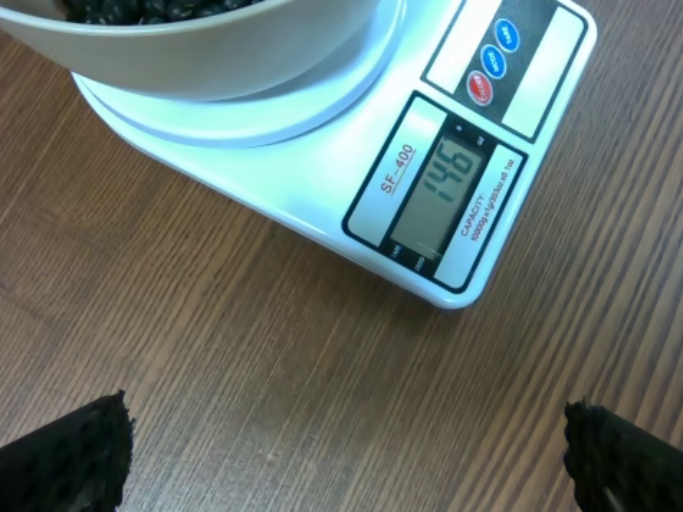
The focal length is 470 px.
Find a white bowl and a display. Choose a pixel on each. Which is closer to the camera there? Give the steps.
White bowl: at (222, 56), depth ≈ 11.9 cm
Display: at (449, 173), depth ≈ 19.0 cm
Depths: 11.9 < 19.0
Answer: white bowl
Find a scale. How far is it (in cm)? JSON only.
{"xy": [381, 153], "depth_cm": 18.7}
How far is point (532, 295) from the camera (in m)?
0.202
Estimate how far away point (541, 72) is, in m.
0.202
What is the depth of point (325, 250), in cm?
20.2
